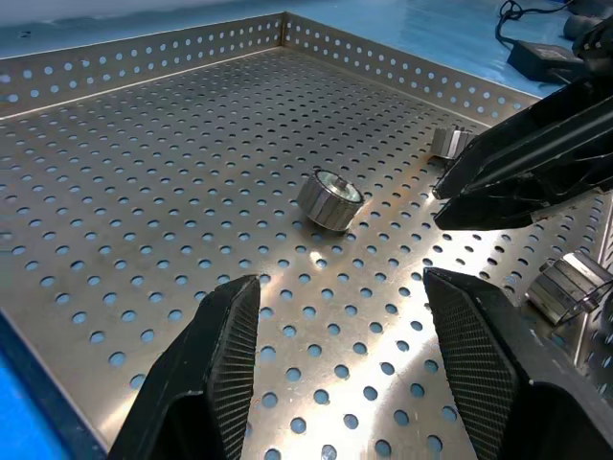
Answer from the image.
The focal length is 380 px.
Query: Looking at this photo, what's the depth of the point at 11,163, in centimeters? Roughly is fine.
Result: Estimated at 27 centimeters.
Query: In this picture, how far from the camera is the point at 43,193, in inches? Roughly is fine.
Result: Somewhere near 10 inches.
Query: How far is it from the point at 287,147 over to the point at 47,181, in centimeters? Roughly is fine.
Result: It's about 18 centimeters.
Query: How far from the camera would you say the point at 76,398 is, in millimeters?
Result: Looks like 163 millimeters.
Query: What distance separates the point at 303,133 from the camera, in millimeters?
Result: I'd say 342 millimeters.
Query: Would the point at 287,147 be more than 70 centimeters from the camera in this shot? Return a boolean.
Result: false
